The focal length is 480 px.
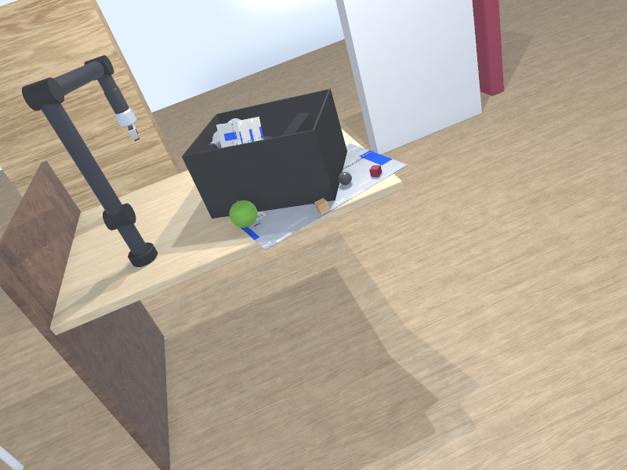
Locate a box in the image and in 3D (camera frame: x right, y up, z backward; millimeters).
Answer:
(240,131), at (-207, 292, -1349)

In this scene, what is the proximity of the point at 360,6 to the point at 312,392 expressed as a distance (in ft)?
6.641

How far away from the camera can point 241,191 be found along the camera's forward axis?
1.399 metres

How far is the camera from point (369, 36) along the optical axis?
2.685m

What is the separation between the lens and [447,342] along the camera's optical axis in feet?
5.722

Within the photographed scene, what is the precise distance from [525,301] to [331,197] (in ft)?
3.073

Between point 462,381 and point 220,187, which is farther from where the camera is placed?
point 462,381

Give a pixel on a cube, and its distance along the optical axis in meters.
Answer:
(322, 206), 1.307 meters

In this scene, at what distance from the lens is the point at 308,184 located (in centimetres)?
134.4

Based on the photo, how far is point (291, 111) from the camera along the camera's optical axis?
1.536m

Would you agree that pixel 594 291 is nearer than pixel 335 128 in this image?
No

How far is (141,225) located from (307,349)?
2.639ft

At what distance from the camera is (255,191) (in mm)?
1390

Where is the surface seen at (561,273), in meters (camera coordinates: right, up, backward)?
(0.966, -0.151, -1.855)

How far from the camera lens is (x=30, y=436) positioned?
1951 millimetres

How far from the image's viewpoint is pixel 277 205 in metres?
1.408

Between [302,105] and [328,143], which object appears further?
[302,105]

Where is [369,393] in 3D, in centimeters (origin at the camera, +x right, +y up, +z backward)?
(19.6, -55.4, -166.3)

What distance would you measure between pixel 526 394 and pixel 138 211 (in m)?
1.429
